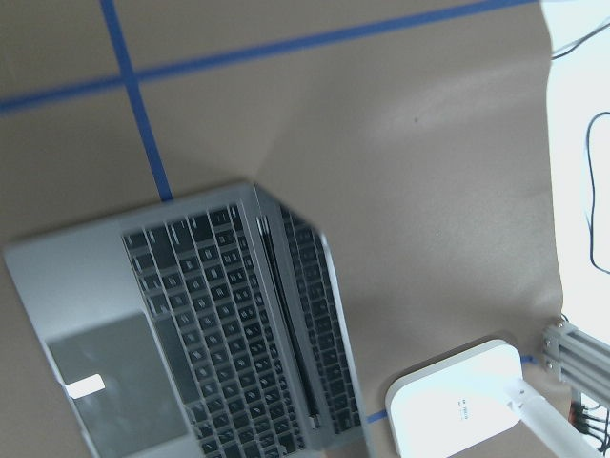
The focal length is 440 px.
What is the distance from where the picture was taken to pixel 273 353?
1.389ft

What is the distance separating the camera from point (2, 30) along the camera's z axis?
33.0 cm

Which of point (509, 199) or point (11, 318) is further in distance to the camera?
point (509, 199)

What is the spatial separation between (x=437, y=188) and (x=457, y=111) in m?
0.077

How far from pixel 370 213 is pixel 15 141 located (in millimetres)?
308

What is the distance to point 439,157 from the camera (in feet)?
1.431

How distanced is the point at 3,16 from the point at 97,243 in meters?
0.184

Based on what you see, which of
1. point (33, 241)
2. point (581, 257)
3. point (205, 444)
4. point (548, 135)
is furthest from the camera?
point (581, 257)

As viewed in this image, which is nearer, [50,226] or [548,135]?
[50,226]

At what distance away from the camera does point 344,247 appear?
43.2cm

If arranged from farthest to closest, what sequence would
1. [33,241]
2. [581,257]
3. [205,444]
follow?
[581,257] > [205,444] > [33,241]

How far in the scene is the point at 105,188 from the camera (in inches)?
14.57

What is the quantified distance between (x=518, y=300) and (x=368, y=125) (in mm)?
268

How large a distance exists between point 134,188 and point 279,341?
0.627ft

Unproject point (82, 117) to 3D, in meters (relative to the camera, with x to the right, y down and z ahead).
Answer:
(-0.179, -0.091, 0.355)

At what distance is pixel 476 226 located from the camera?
1.522 feet

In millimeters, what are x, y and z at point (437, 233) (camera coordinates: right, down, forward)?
(137, 2, 454)

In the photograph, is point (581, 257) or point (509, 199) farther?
point (581, 257)

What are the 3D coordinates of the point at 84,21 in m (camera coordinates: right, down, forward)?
(-0.171, -0.162, 0.341)

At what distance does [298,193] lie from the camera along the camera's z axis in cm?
40.8

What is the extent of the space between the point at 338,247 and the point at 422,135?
135mm

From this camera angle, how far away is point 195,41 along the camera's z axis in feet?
1.192

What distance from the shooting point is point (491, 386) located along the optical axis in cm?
50.0
